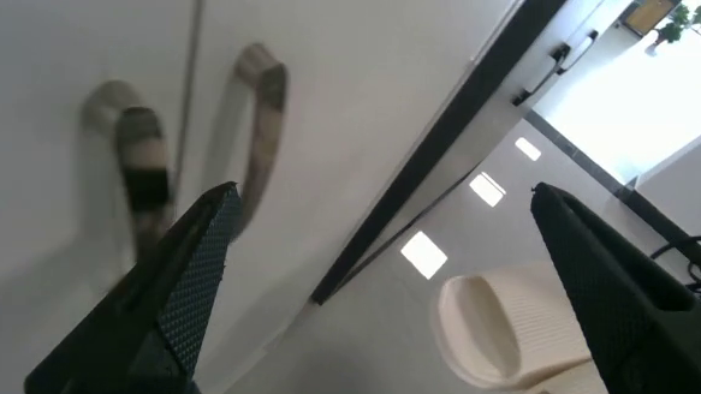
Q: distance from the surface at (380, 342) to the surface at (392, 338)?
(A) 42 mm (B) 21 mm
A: (A)
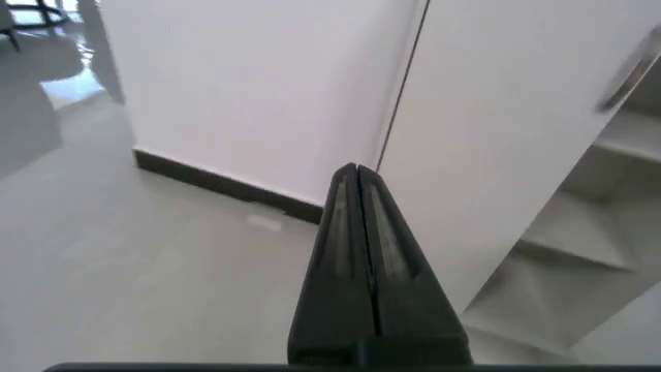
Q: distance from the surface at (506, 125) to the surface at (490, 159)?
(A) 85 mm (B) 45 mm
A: (B)
